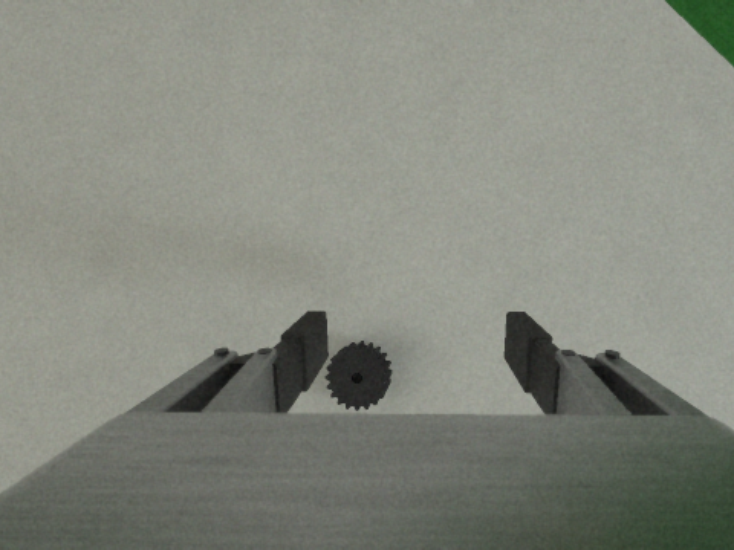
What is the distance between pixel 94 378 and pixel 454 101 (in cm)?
33.6

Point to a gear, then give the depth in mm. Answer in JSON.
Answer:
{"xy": [352, 382], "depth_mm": 229}

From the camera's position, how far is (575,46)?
219 mm

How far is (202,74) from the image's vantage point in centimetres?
27.5

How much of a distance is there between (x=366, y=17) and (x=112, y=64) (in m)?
0.196

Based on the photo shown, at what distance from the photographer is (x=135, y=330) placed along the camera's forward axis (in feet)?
0.924

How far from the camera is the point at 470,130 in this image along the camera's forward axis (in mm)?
233

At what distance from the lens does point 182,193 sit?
27.6 centimetres

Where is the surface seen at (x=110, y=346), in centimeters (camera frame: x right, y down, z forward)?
(-18.5, 5.4, 28.5)

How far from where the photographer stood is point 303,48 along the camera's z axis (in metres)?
0.259

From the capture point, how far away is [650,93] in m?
0.208

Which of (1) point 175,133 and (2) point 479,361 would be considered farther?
(1) point 175,133

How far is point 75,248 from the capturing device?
293mm

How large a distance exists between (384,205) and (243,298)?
123mm

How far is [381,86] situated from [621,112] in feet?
0.556

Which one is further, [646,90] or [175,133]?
[175,133]

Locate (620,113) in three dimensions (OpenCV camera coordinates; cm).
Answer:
(17.7, -11.1, 21.2)
